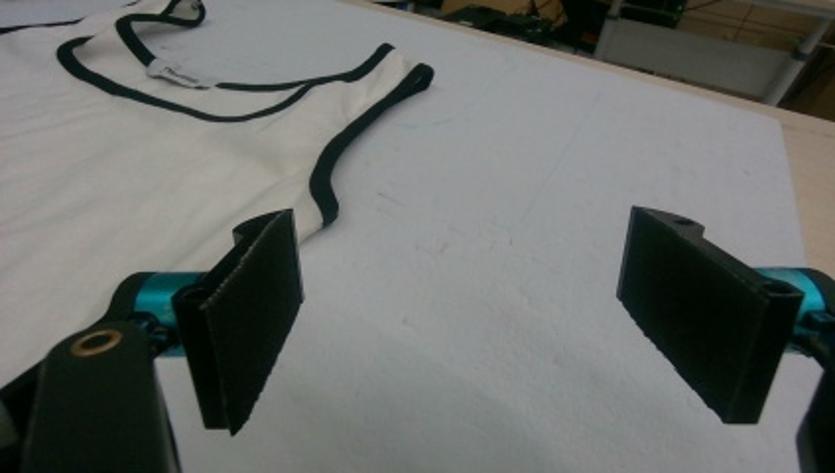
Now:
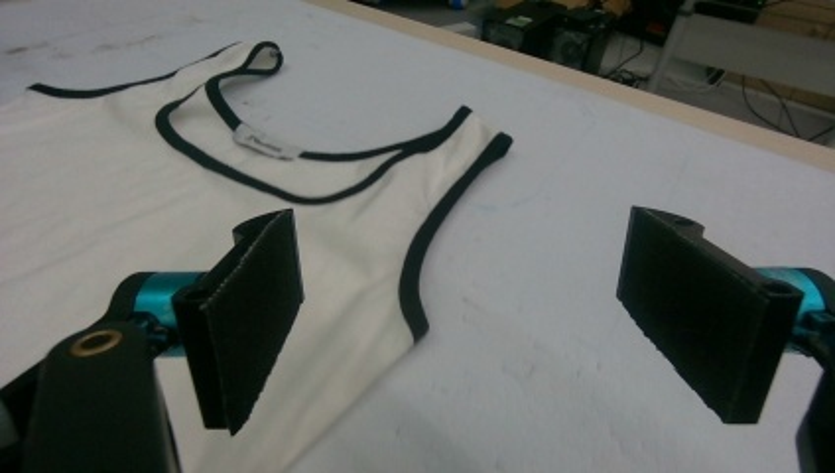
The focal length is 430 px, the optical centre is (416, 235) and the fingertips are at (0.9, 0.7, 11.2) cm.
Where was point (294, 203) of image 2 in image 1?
[207, 120]
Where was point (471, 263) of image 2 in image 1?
[387, 164]
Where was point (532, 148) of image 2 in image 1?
[455, 84]
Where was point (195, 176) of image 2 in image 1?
[101, 100]
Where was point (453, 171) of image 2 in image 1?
[374, 96]
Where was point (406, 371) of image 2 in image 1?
[316, 250]
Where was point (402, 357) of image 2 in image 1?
[311, 236]
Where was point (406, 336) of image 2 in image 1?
[316, 220]
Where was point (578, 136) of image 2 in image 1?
[499, 76]
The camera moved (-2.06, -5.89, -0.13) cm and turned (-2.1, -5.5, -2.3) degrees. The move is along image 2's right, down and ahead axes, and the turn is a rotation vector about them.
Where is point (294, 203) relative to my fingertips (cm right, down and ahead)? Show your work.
Same point in image 1: (207, 120)
Lens distortion: small
With the camera's turn undone = (207, 120) rotated by (2.1, 5.5, 2.3) degrees = (259, 101)
Disparity in y = 101 − 203 = -102 px
Pixels from centre = 101 − 235 = -134 px
Depth = (focal length × move down − pixels from centre × move ahead) / disparity = (430 × (-5.89) − (-134) × (-0.13)) / (-102) = (-2532.7 − 17.42) / (-102) = -2550.12 / (-102) = 25.0 cm
Right of the camera = (x − centre x) × depth / focal length = (294 − 416) × 25.0 / 430 = -7.1 cm
Down from the camera = (y − centre y) × depth / focal length = (203 − 235) × 25.0 / 430 = -1.9 cm
Offset = (right, down, depth) − fingertips = (-7.1, -1.9, 25.0) − (0.9, 0.7, 11.2) = (-8.0, -2.6, 13.8) cm
Would the fingertips close on that exact spot? no
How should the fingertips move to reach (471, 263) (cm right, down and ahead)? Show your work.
Same point in image 1: (387, 164)
Lens distortion: small
With the camera's turn undone = (387, 164) rotated by (2.1, 5.5, 2.3) degrees = (431, 148)
Disparity in y = 148 − 263 = -115 px
Pixels from centre = 148 − 235 = -87 px
Depth = (focal length × move down − pixels from centre × move ahead) / disparity = (430 × (-5.89) − (-87) × (-0.13)) / (-115) = (-2532.7 − 11.31) / (-115) = -2544.01 / (-115) = 22.1 cm
Right of the camera = (x − centre x) × depth / focal length = (471 − 416) × 22.1 / 430 = 2.8 cm
Down from the camera = (y − centre y) × depth / focal length = (263 − 235) × 22.1 / 430 = 1.4 cm
Offset = (right, down, depth) − fingertips = (2.8, 1.4, 22.1) − (0.9, 0.7, 11.2) = (1.9, 0.7, 10.9) cm
Would the fingertips close on that exact spot? no
